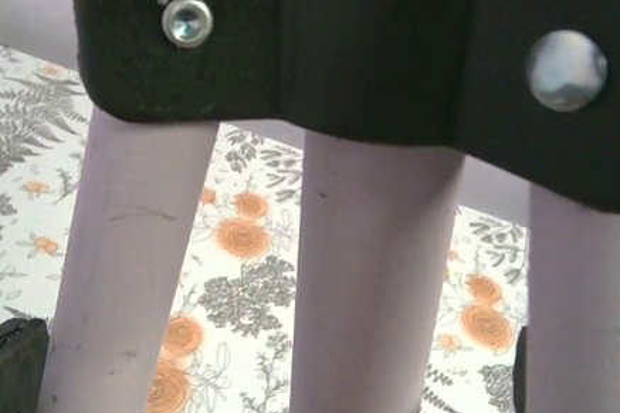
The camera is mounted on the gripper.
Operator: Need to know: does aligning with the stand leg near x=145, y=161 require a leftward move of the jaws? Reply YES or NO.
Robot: YES.
